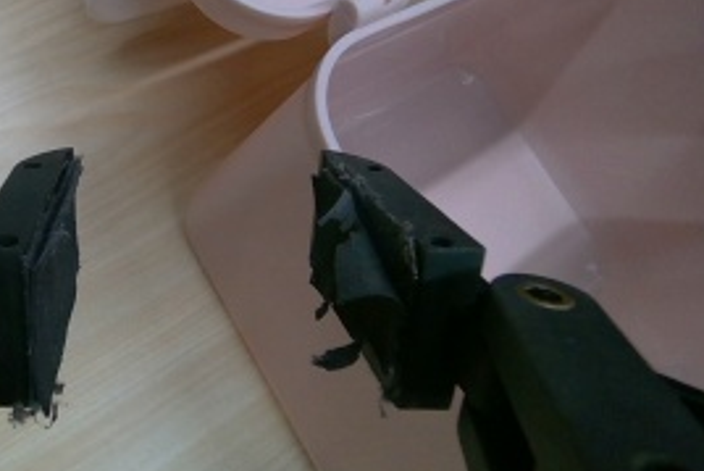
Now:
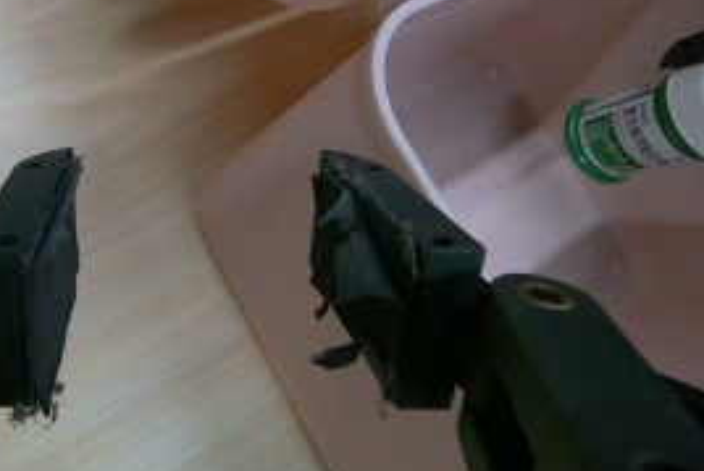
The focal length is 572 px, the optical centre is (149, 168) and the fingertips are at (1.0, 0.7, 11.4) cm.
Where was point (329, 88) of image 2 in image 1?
[284, 110]
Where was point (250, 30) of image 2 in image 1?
[226, 51]
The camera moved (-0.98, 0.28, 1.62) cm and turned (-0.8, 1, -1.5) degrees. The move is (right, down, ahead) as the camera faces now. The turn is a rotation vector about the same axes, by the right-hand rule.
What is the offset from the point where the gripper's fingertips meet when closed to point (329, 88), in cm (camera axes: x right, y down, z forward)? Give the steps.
In image 1: (284, 110)
Lens distortion: small
With the camera's turn undone = (284, 110) rotated by (0.8, -1, 1.5) degrees = (275, 106)
Disparity in x = 275 − 329 = -54 px
Pixels from centre = 275 − 149 = 126 px
Depth = (focal length × move right − pixels from centre × move ahead) ÷ disparity = (572 × (-0.98) − 126 × 1.62) ÷ (-54) = (-560.56 − 204.12) ÷ (-54) = -764.68 ÷ (-54) = 14.2 cm
Right of the camera = (x − centre x) × depth ÷ focal length = (329 − 149) × 14.2 ÷ 572 = 4.5 cm
Down from the camera = (y − centre y) × depth ÷ focal length = (88 − 168) × 14.2 ÷ 572 = -2.0 cm
From the fingertips = (right, down, depth) − fingertips = (4.5, -2.0, 14.2) − (1.0, 0.7, 11.4) = (3.5, -2.7, 2.8) cm
Would closing now pinch that exact spot? no
